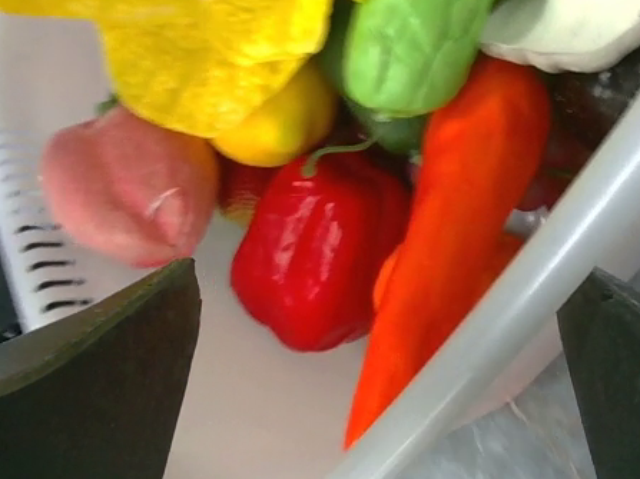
Between point (617, 446) and point (341, 222), the more distant from the lens is point (341, 222).
Taking point (589, 429) as the reference, point (265, 192) is farther away by twelve centimetres.
Looking through the camera, point (371, 215) is about twenty-three centimetres away.
From the viewpoint of this photo, point (60, 419) is nine centimetres away.
In this image, the depth of point (599, 299) is roughly twelve centimetres.
Straight-line distance, point (265, 192) to point (341, 222): four centimetres.
